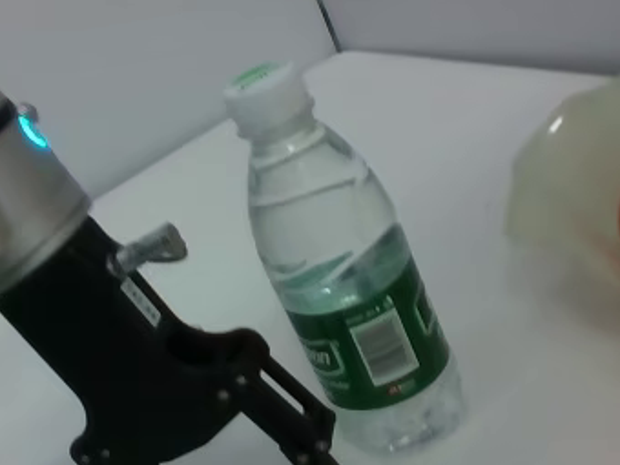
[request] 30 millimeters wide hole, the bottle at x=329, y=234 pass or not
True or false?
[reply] false
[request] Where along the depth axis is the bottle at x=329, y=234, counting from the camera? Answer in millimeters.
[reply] The depth is 441 millimeters.
